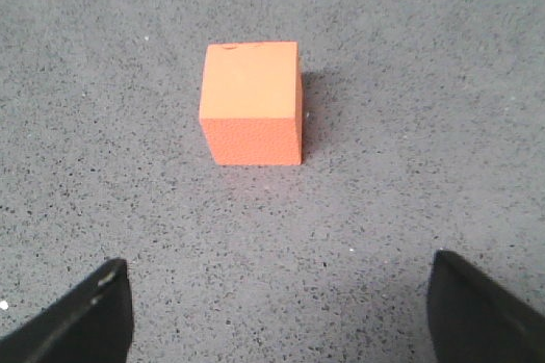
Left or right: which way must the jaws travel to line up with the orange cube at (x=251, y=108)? Left.
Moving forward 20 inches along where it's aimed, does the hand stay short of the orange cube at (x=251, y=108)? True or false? False.
